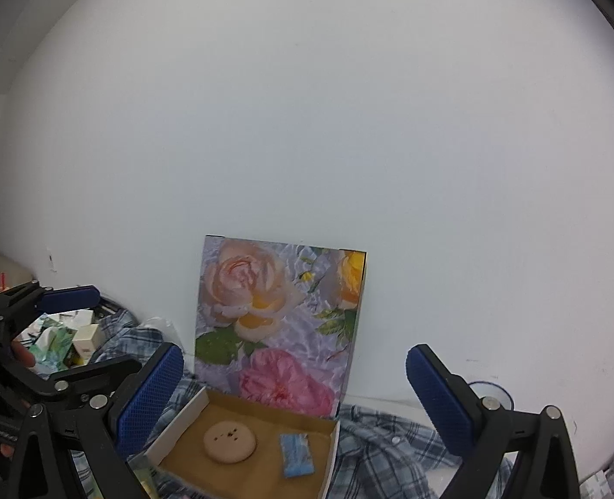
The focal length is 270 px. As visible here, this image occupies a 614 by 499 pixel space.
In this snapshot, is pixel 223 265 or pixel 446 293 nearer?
pixel 446 293

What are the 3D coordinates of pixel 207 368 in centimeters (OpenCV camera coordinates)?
(-19.4, 23.1, 45.6)

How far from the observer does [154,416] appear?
0.226ft

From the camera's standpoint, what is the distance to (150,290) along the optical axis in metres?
0.550

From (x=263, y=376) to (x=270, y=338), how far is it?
0.073 meters

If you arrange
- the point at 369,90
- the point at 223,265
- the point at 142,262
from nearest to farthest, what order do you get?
1. the point at 369,90
2. the point at 223,265
3. the point at 142,262

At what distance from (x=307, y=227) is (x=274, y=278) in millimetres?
100

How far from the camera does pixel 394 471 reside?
0.254 m

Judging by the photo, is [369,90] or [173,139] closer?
[369,90]

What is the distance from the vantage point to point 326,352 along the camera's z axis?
39.9 centimetres

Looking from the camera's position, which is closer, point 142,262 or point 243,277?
point 243,277

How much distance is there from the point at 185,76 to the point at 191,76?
0.019 meters

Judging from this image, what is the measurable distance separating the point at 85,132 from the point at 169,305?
0.634 m

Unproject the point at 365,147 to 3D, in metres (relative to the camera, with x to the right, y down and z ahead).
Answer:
(0.095, -0.164, 0.398)

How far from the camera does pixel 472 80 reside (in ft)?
1.076

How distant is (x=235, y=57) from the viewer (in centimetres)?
42.0

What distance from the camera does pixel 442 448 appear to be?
0.934 ft

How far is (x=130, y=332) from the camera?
0.447 metres

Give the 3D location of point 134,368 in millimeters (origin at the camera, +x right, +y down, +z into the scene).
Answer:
(-88, 60, 105)

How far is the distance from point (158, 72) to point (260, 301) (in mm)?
593

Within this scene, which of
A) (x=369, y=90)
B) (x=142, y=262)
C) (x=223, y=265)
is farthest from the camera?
(x=142, y=262)

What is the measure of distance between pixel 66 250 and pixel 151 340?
57.5 centimetres

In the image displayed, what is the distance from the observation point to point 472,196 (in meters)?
0.367
